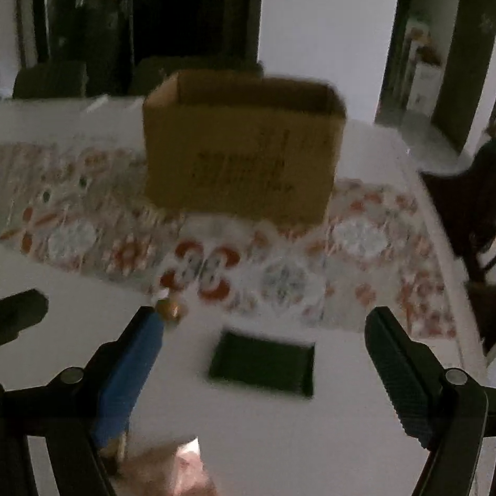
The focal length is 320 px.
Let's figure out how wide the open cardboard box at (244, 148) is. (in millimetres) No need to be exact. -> 226 mm.
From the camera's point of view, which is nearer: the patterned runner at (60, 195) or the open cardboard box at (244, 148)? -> The open cardboard box.
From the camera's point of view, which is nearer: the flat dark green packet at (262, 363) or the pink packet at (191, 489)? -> The pink packet.
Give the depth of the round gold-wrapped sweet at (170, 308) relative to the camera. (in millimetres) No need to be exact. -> 286 mm.
